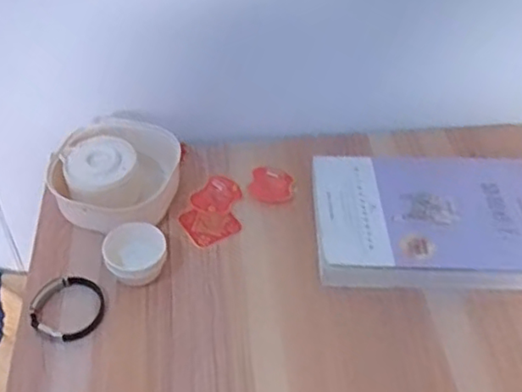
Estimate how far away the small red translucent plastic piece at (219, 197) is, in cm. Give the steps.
Endpoints: (202, 210), (233, 181)
Actual span ≈ 4.8 cm
Span in the image = sqrt((233 - 202)^2 + (210 - 181)^2) = 42 px
Focal length ≈ 630 px
Distance = focal length * actual span / span in the image = 630 * 4.8 / 42 = 72.0 cm
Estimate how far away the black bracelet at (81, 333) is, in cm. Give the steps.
Endpoints: (29, 309), (105, 309)
Actual span ≈ 7.2 cm
Span in the image = 105 - 29 = 76 px
Distance = focal length * actual span / span in the image = 630 * 7.2 / 76 = 59.7 cm
